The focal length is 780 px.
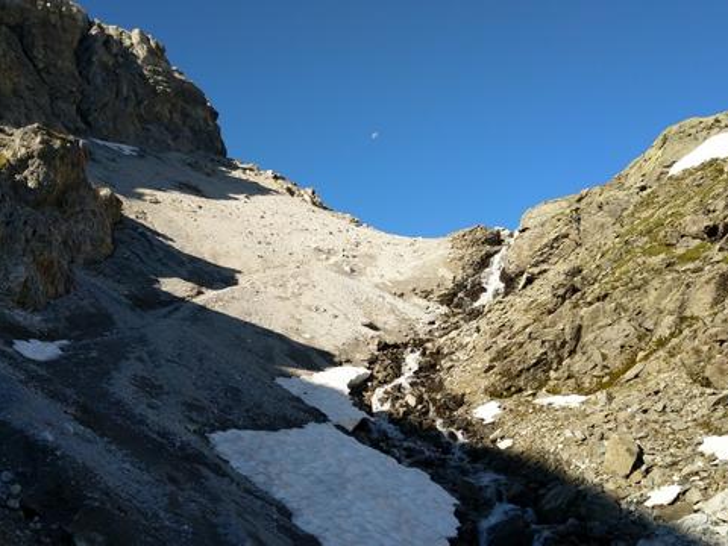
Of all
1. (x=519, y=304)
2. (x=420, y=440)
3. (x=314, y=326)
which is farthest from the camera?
(x=314, y=326)

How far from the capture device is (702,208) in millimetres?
41829

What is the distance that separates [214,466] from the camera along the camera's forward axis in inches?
1110

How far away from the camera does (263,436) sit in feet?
114

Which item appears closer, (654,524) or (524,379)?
(654,524)

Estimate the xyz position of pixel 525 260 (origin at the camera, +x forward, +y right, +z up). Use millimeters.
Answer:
(58205, 11872, 949)

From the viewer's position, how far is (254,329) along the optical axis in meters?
53.4

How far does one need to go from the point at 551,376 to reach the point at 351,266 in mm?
37215

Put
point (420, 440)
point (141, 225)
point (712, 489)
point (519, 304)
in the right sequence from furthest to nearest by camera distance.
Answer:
1. point (141, 225)
2. point (519, 304)
3. point (420, 440)
4. point (712, 489)

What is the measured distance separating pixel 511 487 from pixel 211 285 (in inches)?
1464

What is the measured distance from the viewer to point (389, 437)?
133 feet

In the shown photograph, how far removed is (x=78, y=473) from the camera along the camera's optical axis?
806 inches

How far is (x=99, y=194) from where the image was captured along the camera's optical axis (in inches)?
2441

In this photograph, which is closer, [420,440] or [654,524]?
[654,524]

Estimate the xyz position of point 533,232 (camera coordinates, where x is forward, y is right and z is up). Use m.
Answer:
(60.84, 12.99, 3.09)

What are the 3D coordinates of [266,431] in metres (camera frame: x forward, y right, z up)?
(35.53, -4.45, -7.20)

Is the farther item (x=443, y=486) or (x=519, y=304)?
(x=519, y=304)

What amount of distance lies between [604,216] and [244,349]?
2501cm

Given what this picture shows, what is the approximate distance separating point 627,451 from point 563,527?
12.8 feet

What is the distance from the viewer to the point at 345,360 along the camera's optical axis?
53.2m

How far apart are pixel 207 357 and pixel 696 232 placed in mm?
26249

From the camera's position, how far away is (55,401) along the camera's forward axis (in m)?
25.8

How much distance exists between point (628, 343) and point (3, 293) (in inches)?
1229
